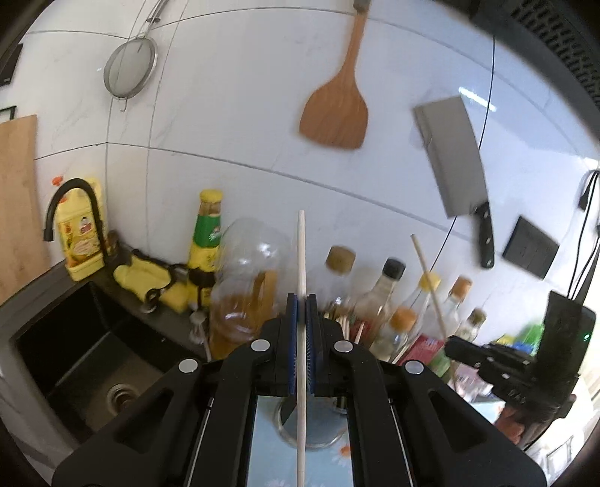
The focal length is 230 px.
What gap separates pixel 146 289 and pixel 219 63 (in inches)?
18.26

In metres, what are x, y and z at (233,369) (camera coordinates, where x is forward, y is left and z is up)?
(0.064, 0.021, -0.041)

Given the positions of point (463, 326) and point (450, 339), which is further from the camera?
point (463, 326)

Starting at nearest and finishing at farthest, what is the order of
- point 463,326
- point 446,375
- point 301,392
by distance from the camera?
point 301,392, point 463,326, point 446,375

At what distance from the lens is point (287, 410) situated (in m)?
0.25

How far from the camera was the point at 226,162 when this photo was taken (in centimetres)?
36.4

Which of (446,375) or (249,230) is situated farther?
(446,375)

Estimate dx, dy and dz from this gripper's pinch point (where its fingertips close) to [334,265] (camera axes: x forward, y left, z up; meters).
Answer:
(0.152, -0.043, 0.008)

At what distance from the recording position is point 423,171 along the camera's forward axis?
298 millimetres

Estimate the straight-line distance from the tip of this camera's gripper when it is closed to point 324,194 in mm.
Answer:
248

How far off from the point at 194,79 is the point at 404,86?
0.36m

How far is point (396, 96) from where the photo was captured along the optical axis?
0.26 m

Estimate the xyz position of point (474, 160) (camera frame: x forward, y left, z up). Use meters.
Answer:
(0.253, -0.261, 0.124)

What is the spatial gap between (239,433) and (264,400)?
0.35 meters

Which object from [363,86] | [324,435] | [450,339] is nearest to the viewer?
[450,339]

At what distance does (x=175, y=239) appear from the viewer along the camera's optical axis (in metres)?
0.46

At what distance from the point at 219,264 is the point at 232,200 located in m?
0.11

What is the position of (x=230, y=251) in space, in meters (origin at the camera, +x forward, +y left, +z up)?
(0.329, 0.102, -0.012)

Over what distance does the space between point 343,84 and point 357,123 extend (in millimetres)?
64

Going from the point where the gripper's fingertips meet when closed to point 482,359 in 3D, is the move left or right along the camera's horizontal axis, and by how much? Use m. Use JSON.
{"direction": "right", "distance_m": 0.167}

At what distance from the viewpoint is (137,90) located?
0.31 m

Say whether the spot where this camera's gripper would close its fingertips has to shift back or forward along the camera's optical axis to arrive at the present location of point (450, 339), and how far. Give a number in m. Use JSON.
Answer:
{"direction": "forward", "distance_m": 0.039}

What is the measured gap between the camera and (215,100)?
322 mm

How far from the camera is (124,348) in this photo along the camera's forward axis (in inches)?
17.79

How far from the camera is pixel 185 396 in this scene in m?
0.05

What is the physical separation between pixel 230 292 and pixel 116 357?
0.46m

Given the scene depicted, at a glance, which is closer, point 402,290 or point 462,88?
point 462,88
